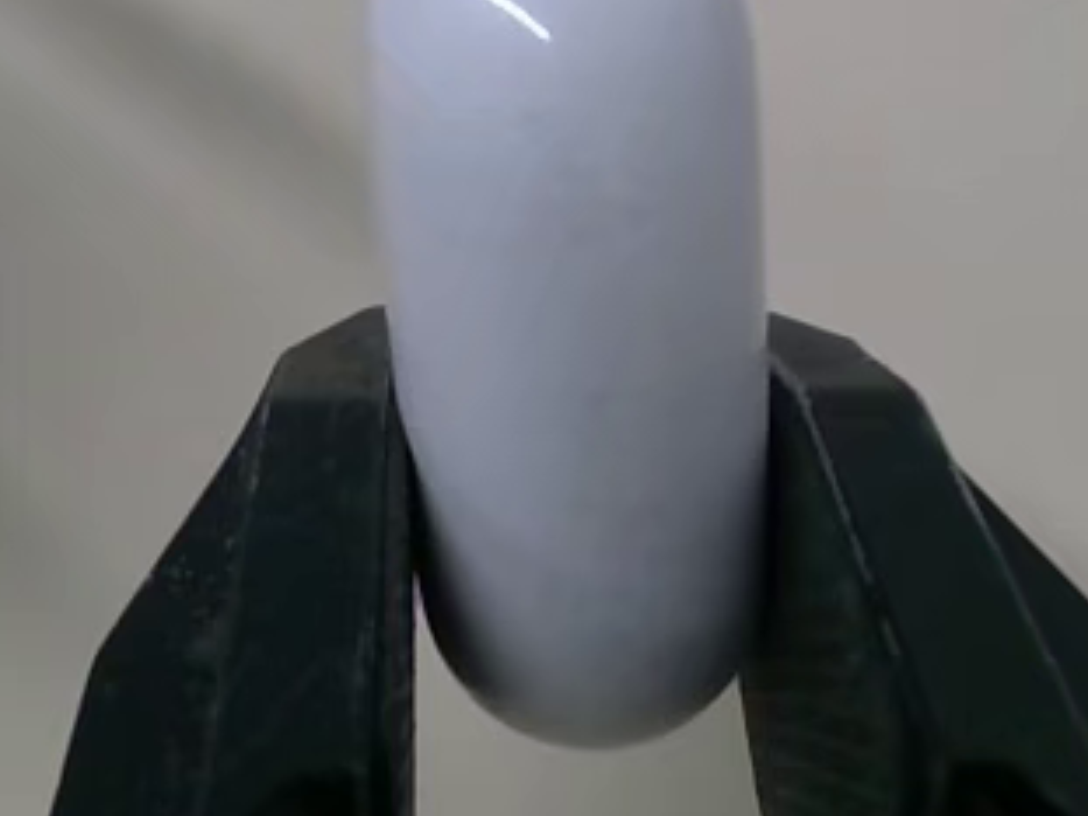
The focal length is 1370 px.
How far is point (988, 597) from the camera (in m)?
0.06
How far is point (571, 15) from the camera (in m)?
0.07
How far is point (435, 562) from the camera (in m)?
0.07
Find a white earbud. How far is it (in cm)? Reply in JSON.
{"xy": [561, 33], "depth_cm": 6.6}
